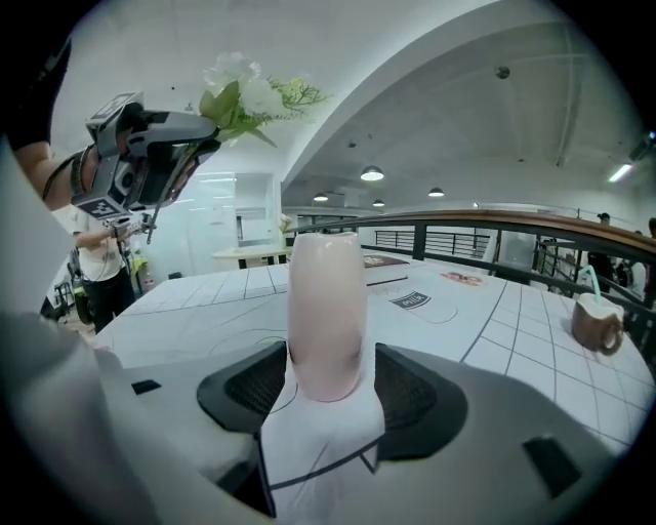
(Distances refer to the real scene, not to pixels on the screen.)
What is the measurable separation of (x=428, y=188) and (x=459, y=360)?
20.555 ft

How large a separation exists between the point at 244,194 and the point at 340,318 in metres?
4.293

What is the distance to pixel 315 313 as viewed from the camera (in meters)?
0.080

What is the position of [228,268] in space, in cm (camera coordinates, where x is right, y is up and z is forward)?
(-224.2, -9.6, 313.1)

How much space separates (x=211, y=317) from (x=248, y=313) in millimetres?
66

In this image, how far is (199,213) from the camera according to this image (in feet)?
8.589

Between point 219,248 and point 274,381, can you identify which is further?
point 219,248

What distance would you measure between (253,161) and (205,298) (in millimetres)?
3747

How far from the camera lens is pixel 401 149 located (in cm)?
310.5

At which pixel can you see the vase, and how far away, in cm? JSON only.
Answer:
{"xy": [325, 312], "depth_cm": 8.0}

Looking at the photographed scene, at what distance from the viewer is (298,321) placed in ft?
0.284

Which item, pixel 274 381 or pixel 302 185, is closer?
pixel 274 381

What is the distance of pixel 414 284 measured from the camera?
1.146 ft

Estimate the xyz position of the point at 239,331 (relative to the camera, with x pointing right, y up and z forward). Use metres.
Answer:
(-0.123, -0.095, 0.189)

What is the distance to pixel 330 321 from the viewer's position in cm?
8.1

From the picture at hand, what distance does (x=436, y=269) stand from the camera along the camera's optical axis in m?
0.481

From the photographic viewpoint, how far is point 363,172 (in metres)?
2.981

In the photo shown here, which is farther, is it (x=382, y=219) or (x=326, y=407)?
(x=382, y=219)

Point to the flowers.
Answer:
(251, 94)
